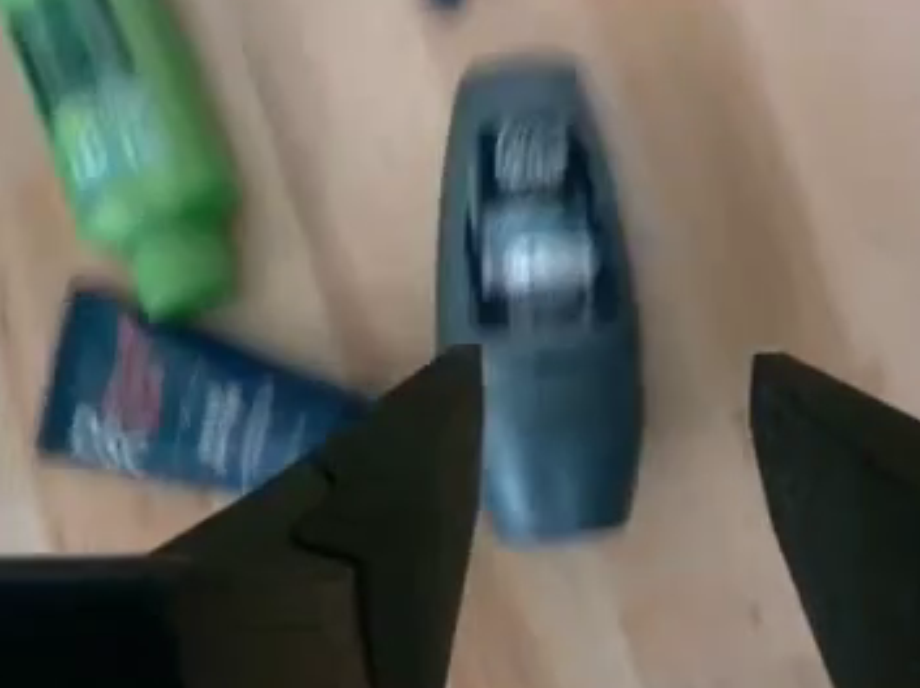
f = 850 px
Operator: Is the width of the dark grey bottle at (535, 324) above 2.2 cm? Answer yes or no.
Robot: yes
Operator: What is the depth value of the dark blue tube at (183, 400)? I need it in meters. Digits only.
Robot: 0.203
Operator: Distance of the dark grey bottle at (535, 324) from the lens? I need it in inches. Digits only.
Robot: 7.0
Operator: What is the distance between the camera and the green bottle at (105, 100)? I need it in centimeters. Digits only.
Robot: 19.7
